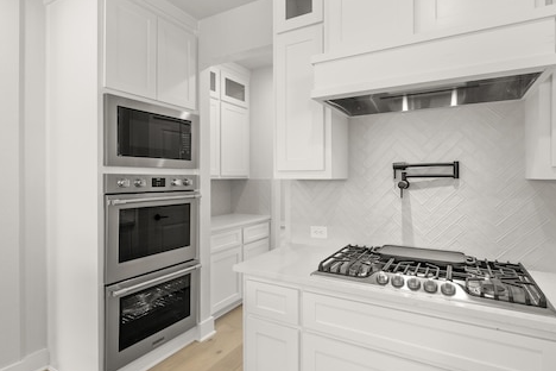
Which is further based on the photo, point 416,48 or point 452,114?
point 452,114

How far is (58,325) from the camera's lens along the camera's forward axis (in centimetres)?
238

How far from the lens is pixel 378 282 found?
1.38 m

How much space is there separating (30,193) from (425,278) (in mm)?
2611

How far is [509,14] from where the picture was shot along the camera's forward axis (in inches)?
47.9

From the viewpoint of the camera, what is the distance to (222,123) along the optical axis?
3779 mm

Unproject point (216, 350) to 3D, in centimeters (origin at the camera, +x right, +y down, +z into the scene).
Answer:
(-50, 136, 269)

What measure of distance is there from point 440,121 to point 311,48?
843 mm

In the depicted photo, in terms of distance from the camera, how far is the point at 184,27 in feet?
8.90

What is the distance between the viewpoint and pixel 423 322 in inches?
49.6

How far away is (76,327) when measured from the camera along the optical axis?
224cm

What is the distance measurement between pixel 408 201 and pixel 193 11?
7.46 feet

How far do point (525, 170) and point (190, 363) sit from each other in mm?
2561

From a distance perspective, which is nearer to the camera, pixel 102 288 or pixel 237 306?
pixel 102 288

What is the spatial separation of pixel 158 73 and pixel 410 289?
7.42ft

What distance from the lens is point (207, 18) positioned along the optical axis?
281cm

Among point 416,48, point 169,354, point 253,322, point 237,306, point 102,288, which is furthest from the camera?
point 237,306

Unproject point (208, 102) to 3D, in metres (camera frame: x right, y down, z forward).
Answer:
(-0.62, -0.75, 2.95)

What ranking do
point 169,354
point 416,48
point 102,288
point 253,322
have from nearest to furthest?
point 416,48 → point 253,322 → point 102,288 → point 169,354

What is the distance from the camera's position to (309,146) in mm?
1874

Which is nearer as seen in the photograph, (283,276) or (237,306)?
(283,276)

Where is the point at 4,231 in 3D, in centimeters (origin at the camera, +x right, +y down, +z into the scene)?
(-182, 30, 221)

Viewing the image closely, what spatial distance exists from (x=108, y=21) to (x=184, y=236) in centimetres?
162
